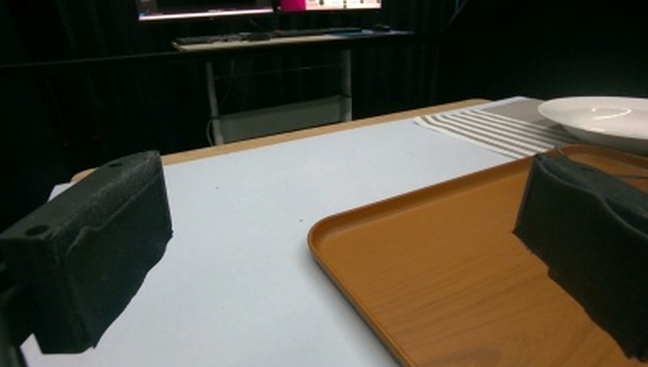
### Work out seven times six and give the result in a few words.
Forty-two.

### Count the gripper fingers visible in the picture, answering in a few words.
Two gripper fingers.

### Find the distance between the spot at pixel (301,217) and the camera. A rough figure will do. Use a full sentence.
Relative to the camera, the spot at pixel (301,217) sits at a depth of 32 centimeters.

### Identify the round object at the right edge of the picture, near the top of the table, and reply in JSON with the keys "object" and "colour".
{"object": "dish", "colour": "white"}

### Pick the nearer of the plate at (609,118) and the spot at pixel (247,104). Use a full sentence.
Of the plate at (609,118) and the spot at pixel (247,104), the camera is closer to the plate at (609,118).

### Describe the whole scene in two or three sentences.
A table with a white covering holds a brown wood-look tray, with a white dish and a striped cloth towards the right. Two dark gripper fingers reach in from the left and right sides. Behind the table, the background is dark, with a desk and lit screens at the top.

